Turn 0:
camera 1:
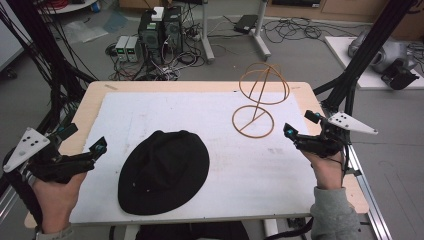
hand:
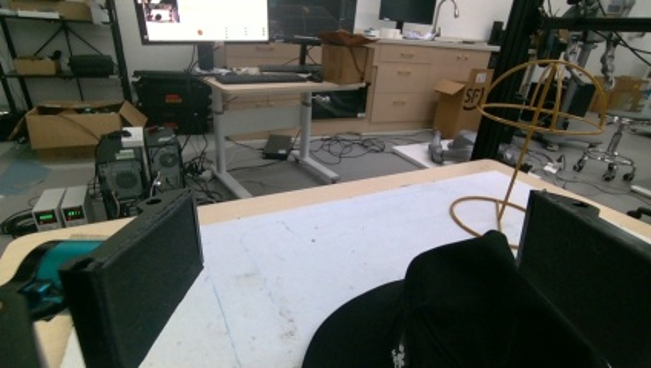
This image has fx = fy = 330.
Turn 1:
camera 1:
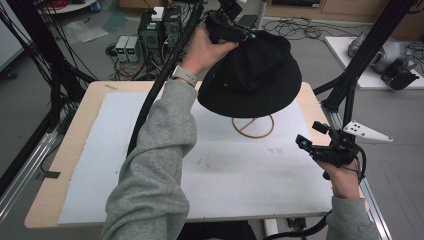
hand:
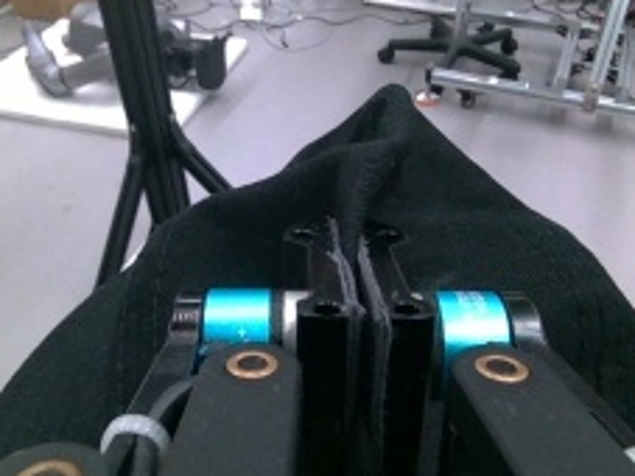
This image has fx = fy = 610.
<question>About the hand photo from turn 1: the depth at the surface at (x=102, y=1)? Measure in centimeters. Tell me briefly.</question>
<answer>Approximately 111.2 centimetres.</answer>
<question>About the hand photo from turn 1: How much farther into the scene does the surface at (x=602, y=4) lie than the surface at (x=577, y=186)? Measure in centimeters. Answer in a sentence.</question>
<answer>That's about 80.3 centimetres.</answer>
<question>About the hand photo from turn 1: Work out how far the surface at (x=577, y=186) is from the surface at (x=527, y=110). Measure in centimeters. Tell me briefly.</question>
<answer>Estimated: 40.1 centimetres.</answer>
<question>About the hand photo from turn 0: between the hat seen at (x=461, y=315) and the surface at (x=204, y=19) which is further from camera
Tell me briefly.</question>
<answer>Looks like the surface at (x=204, y=19).</answer>
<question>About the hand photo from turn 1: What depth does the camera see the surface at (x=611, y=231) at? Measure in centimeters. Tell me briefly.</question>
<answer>Estimated at 156.6 centimetres.</answer>
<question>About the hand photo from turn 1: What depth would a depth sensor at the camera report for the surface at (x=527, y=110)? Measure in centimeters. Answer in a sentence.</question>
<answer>It's roughly 199.6 centimetres from the lens.</answer>
